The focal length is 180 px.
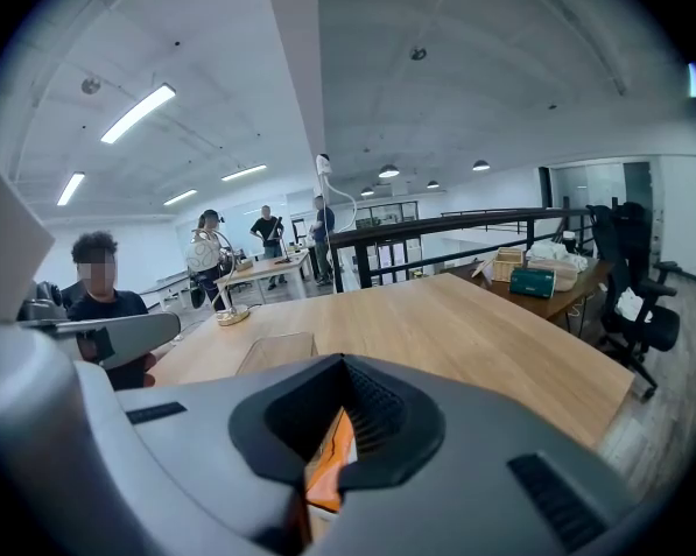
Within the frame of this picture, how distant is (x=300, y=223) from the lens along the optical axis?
5.057 metres

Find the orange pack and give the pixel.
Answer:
[327,466]

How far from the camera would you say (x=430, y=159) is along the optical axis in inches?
188.96

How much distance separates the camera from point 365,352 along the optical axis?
40.6 centimetres

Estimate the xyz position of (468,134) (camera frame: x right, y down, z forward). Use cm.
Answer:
(339.9, -397.7, 350.9)

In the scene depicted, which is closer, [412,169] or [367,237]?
[367,237]

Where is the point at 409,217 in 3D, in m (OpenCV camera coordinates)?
(2.244, -2.184, 5.987)

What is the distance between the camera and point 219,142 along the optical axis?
2813 mm

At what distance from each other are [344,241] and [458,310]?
23.41 inches

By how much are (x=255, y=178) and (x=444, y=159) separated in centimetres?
600.4

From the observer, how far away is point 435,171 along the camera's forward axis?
17.202ft

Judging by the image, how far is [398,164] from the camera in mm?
5045

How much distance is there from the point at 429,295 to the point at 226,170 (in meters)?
5.822

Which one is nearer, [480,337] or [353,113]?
[480,337]

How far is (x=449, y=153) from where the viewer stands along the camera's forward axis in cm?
463.1

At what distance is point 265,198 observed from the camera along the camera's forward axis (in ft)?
15.253

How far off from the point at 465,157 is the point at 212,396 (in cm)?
724.6

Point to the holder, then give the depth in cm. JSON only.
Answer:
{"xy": [276, 353], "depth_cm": 35.9}

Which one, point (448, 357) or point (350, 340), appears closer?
point (448, 357)
